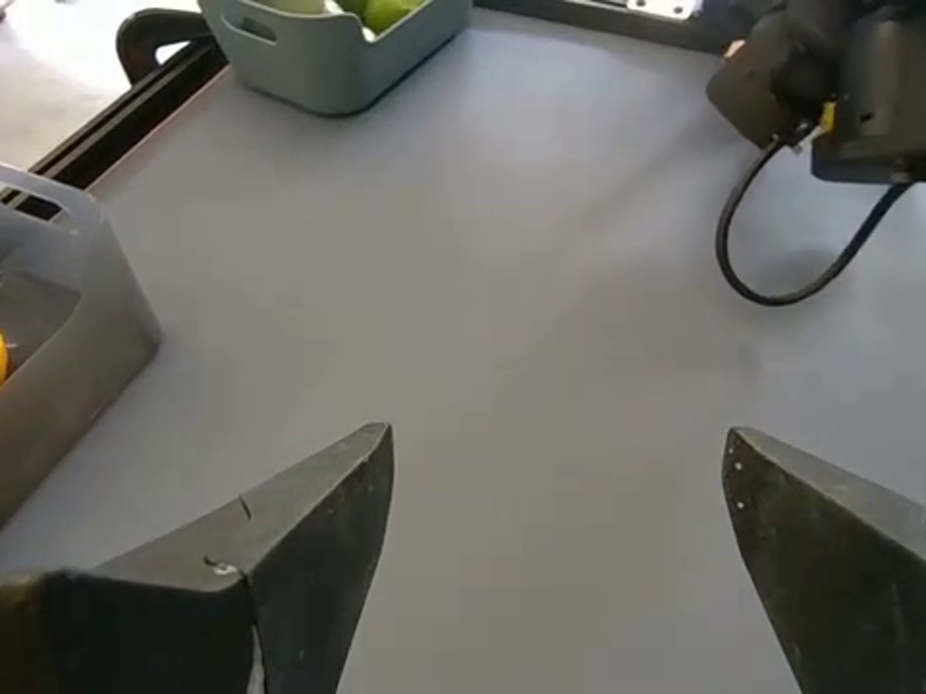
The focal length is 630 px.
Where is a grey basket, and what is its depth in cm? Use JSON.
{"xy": [37, 272], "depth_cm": 34.6}
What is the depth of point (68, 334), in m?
0.268
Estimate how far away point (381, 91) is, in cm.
44.5
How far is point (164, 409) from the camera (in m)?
0.307
